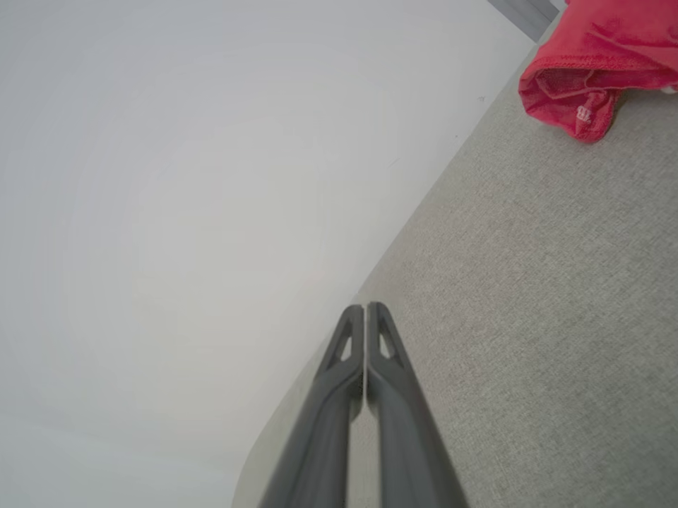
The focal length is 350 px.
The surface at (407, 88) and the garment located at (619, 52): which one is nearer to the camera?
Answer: the garment located at (619, 52)
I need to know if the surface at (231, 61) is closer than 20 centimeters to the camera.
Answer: nope
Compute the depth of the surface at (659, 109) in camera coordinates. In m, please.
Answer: 0.176 meters
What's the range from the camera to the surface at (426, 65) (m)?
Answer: 0.481 meters
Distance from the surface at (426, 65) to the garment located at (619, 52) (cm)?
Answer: 35.2 centimeters
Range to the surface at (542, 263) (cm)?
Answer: 20.5 centimeters
